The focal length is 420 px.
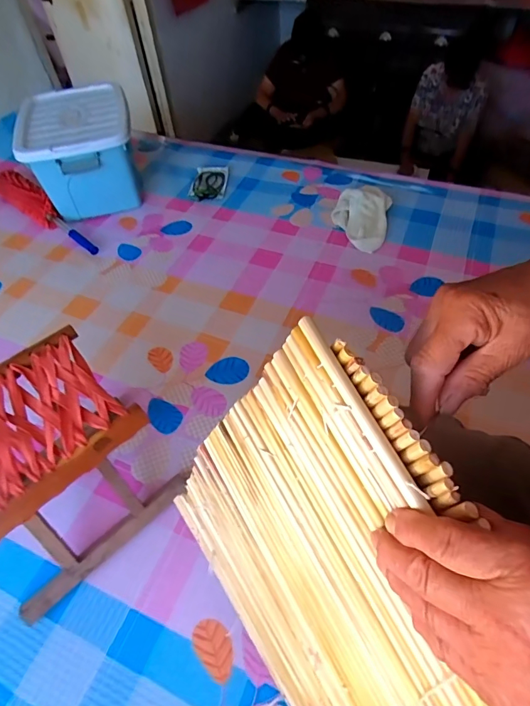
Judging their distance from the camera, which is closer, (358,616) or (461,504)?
(461,504)

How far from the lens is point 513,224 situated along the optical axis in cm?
104.2

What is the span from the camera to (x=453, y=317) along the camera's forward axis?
235 millimetres

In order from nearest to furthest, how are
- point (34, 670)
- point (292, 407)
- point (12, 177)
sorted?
point (292, 407) < point (34, 670) < point (12, 177)

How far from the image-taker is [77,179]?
42.86 inches

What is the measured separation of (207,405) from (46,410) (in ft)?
1.071

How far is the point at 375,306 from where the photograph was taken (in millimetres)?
957

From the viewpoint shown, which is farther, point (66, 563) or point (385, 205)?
point (385, 205)

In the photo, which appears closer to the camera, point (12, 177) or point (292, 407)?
point (292, 407)

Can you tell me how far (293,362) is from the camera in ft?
0.918

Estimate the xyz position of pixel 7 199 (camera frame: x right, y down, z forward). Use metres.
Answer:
(-0.744, -0.446, 1.214)

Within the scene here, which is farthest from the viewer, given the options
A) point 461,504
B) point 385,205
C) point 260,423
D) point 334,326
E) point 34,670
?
point 385,205

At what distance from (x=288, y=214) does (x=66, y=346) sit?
0.738 meters

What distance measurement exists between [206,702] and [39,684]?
0.226 meters

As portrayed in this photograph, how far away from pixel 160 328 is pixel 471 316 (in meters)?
0.821

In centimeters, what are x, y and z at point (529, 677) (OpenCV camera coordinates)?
(9.7, 11.8, 15.7)

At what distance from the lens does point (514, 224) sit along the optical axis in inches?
40.99

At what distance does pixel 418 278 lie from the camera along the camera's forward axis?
3.232ft

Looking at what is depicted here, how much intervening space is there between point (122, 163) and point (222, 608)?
3.419 feet

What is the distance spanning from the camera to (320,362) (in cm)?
25.5

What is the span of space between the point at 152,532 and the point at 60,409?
0.874 ft

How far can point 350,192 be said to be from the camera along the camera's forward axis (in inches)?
43.70

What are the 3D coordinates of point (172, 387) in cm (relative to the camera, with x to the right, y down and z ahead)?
(-18.5, 6.8, 85.9)
